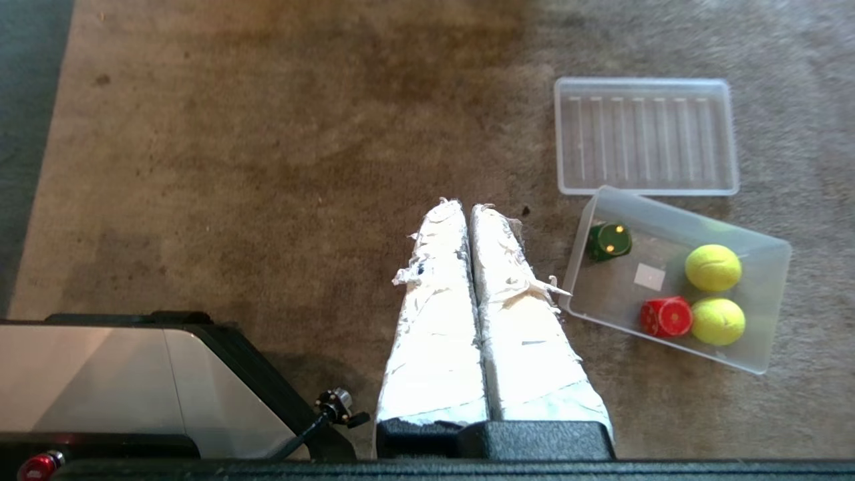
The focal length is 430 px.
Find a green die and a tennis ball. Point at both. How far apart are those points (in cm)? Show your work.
Green die: pixel (610, 239), depth ≈ 57.7 cm
Tennis ball: pixel (713, 268), depth ≈ 57.2 cm
Gap in the image plane ≈ 14.5 cm
Depth gap = 57.7 - 57.2 = 0.5 cm
Total distance = √(gap in the image plane² + depth gap²) = √(14.5² + 0.5²) = 14.5 cm
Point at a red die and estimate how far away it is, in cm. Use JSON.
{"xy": [666, 312], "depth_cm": 57.0}
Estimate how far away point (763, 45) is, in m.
0.676
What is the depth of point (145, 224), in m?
0.644
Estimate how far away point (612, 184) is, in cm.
64.0
